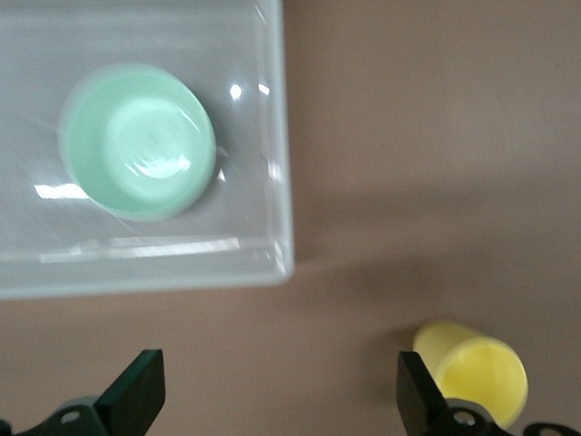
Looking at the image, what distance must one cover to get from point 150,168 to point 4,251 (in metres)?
0.153

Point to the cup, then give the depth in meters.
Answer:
(471, 368), 0.359 meters

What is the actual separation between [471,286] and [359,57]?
24.7cm

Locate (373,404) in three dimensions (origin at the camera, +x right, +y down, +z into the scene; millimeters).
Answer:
(83, 186, 388)

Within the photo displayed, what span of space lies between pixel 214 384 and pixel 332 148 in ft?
0.828

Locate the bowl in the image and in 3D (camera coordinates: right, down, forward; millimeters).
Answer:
[138,141], at (-138, -70, 368)

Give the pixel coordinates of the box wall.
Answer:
(278, 180)

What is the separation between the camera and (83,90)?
36.5cm

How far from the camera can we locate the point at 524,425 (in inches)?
15.58

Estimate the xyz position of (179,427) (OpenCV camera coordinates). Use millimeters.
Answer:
(-107, 203, 384)

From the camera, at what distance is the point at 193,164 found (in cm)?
37.0

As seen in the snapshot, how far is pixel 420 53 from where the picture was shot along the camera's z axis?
0.371 metres

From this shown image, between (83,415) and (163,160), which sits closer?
(83,415)

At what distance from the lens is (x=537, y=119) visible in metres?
0.377

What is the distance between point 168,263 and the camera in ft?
1.182

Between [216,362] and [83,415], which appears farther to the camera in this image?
[216,362]

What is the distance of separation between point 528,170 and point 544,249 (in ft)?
0.266

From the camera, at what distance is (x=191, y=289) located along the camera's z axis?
0.376 metres

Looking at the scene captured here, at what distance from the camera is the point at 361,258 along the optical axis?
380mm
